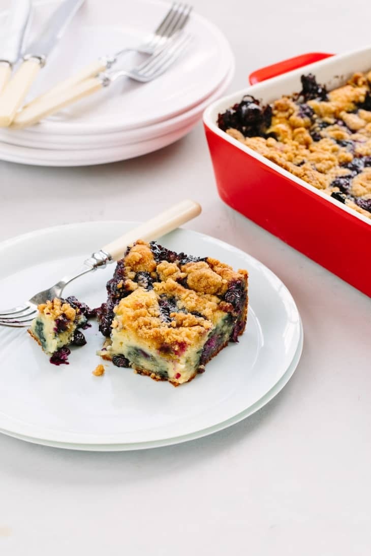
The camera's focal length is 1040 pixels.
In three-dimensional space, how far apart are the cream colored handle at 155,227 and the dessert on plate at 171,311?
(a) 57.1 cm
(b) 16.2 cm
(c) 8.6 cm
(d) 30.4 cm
(c)
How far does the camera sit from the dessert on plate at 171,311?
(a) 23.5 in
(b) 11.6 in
(a)
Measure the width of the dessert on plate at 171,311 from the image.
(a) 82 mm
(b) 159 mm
(a)
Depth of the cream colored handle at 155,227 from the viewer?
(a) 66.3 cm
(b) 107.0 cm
(a)
